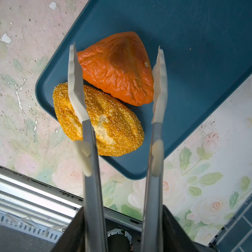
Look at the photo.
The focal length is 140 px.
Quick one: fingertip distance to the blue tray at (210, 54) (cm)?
Around 27.8 cm.
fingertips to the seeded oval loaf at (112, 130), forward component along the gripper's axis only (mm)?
Around 138 mm.
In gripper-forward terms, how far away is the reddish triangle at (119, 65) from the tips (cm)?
Around 16.1 cm.
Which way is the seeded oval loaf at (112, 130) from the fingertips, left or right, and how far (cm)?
1.1 cm to the left.
